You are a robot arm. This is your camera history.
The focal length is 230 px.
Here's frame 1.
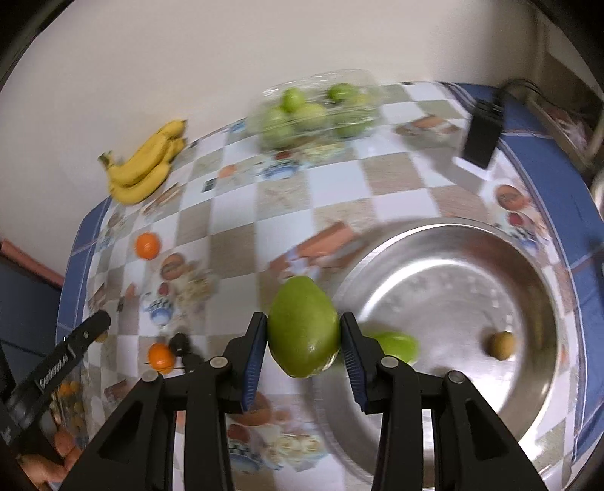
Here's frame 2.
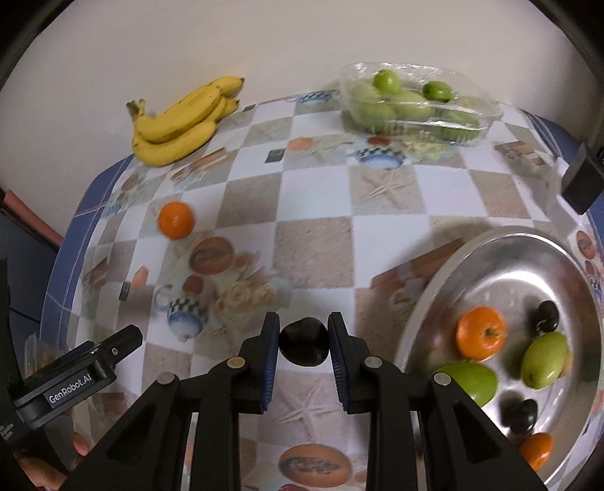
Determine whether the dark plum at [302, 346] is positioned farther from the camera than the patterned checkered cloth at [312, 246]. No
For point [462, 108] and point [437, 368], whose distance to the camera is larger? Point [462, 108]
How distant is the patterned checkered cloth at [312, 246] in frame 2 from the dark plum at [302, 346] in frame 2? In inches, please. 3.7 in
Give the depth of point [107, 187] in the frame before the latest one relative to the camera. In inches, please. 17.8 in
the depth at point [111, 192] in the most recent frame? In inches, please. 13.7 in
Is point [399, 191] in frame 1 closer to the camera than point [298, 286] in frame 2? No
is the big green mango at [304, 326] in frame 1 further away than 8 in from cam No
